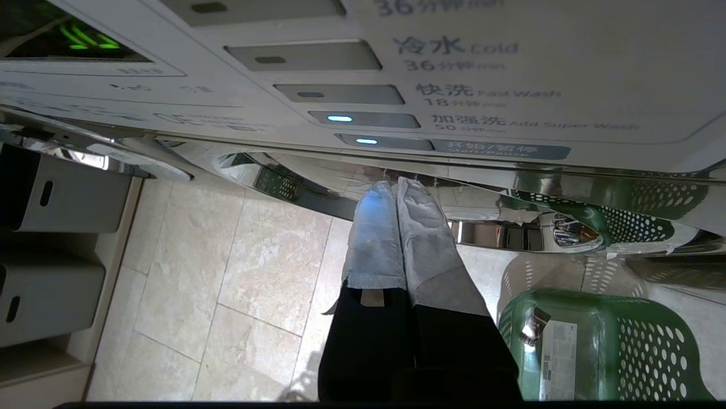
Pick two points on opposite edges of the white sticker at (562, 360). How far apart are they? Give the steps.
True span ≈ 7.2 cm
Endpoints: (542, 360), (575, 361)
Span in the image = √((575 − 542)² + (361 − 360)²) = 33 px
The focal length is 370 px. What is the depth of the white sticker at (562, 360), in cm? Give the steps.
Distance from the camera = focal length × true span ÷ span in the image = 370 × 7.2 ÷ 33 = 80.7 cm
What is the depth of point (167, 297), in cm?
130.4
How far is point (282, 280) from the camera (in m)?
1.140
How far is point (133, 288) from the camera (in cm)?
137.3
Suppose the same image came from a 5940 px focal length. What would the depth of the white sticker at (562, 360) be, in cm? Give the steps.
Distance from the camera = focal length × true span ÷ span in the image = 5940 × 7.2 ÷ 33 = 1296.0 cm
